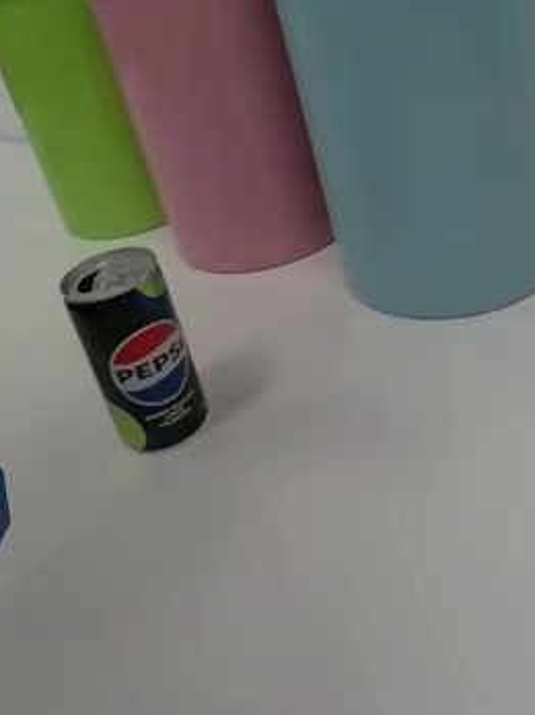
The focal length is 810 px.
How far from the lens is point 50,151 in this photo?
678mm

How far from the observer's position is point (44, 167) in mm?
708

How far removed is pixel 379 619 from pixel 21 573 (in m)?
0.179

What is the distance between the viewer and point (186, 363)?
1.466 feet

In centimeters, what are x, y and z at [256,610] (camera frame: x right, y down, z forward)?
(-0.4, 10.5, 35.8)

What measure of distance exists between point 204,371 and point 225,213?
12.8 cm

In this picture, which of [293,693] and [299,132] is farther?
[299,132]

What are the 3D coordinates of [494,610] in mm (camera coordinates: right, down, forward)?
(89, 98, 327)

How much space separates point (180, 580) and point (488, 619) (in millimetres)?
138

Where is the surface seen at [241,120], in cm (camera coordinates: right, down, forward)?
(-1.7, -16.0, 53.3)

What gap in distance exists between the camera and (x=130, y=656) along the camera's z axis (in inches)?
13.98

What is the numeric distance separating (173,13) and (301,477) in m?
0.295

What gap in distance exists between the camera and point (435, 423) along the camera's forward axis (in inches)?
16.62

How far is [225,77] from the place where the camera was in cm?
51.5

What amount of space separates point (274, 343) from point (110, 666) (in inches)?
8.90

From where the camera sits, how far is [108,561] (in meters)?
0.402

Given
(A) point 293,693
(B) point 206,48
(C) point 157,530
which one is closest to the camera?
(A) point 293,693

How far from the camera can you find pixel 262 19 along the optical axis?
0.499m

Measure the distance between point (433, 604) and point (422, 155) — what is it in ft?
0.759

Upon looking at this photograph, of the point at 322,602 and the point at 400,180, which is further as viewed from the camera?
the point at 400,180

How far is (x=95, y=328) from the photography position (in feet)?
1.351

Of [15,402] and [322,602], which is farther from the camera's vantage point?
[15,402]

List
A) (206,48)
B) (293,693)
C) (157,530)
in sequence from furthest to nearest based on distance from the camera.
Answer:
(206,48) > (157,530) > (293,693)
